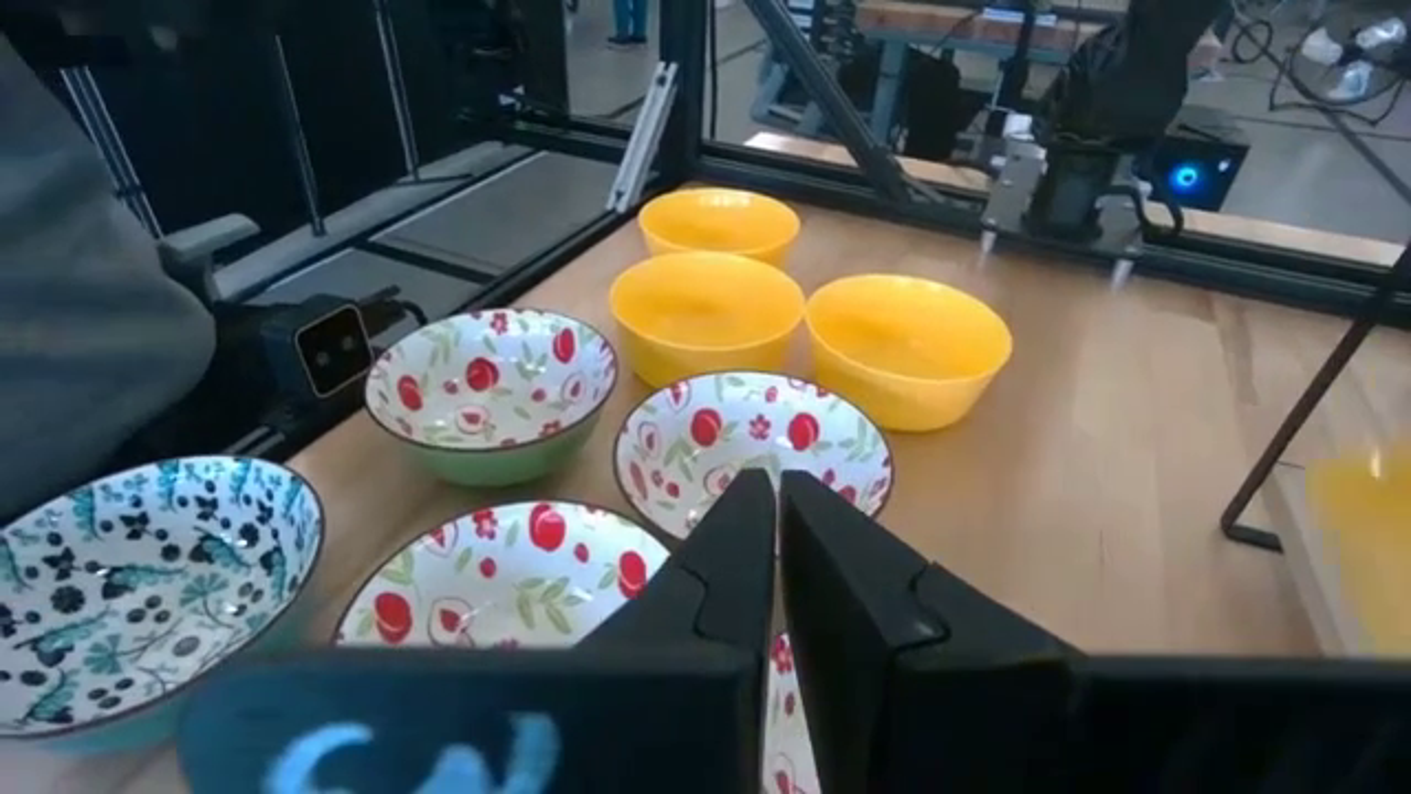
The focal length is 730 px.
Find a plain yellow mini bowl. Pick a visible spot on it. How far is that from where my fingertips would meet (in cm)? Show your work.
Where the fingertips would meet: at (772, 517), depth ≈ 10.9 cm
Plain yellow mini bowl: at (702, 219), depth ≈ 63.2 cm
Forward = object depth − fingertip depth = 63.2 − 10.9 = 52.3 cm
Right of the fingertips ≈ -1.0 cm
Down from the fingertips ≈ -17.0 cm
Straight-line distance = √(forward² + right² + down²) = √(52.3² + (-1.0)² + (-17.0)²) = 55.0 cm
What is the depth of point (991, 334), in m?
0.46
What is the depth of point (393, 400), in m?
0.40
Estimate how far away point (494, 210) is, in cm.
296.4
